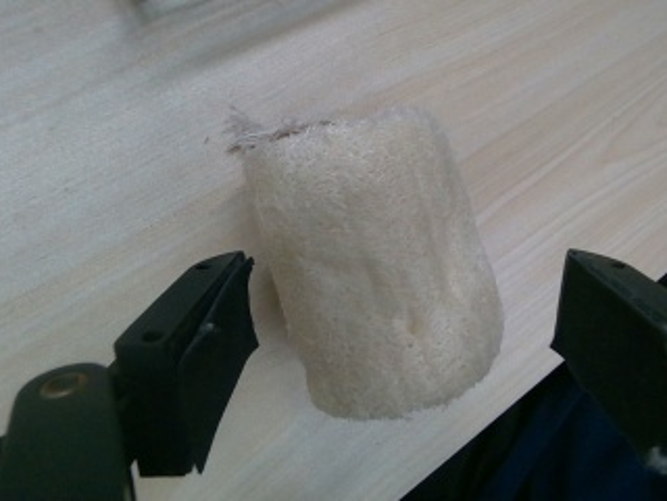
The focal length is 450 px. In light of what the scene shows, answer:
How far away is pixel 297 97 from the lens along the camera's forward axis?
161 mm

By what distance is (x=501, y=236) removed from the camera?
19.2cm

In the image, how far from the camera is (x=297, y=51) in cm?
15.9

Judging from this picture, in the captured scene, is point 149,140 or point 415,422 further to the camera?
point 415,422

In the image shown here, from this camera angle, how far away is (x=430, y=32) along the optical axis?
17.2cm

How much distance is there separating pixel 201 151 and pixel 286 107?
3.3 cm

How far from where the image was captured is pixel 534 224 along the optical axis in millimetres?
196

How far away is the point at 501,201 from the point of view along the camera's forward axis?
190mm

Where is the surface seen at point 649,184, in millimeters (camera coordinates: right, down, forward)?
(156, -33, 214)

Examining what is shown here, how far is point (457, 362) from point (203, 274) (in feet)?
0.216

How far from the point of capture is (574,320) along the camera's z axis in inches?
3.44

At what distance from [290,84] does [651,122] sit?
0.581 feet

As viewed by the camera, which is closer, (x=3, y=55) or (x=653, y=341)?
(x=653, y=341)

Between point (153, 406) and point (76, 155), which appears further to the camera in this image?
point (76, 155)

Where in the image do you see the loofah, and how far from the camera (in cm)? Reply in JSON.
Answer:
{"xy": [378, 272], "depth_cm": 11.3}

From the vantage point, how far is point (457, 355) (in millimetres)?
113

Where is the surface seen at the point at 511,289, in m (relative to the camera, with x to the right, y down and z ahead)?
(0.079, 0.017, 0.196)

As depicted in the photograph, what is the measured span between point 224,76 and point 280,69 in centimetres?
1.9
